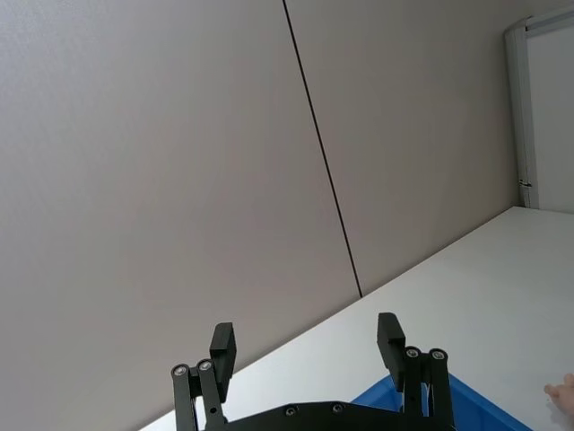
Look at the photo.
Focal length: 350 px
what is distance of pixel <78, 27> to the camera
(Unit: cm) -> 38.4
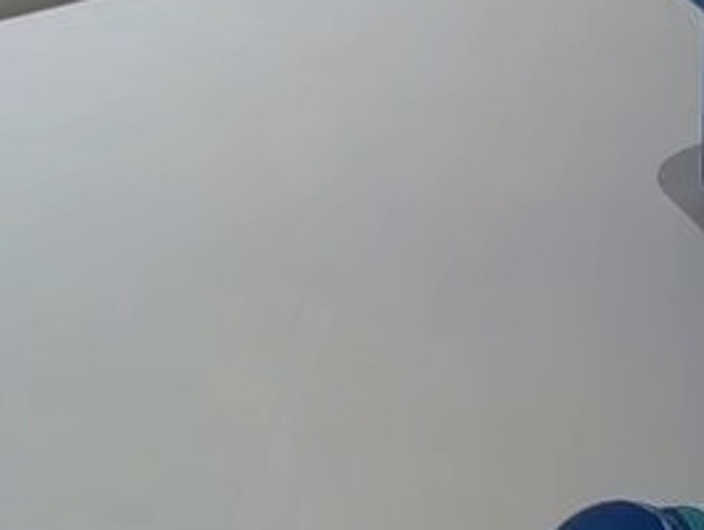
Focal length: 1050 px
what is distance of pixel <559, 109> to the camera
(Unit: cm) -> 31.0
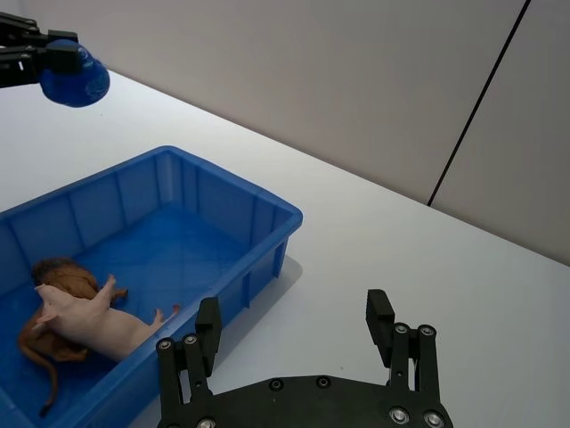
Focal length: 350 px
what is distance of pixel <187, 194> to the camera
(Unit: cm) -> 38.4
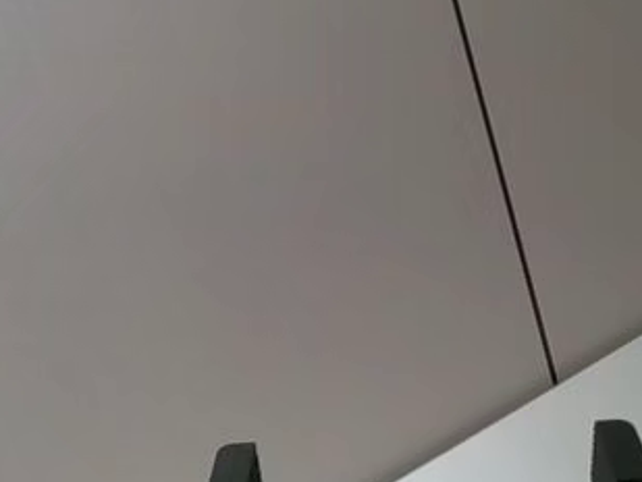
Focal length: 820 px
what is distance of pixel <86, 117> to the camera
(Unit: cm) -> 45.2
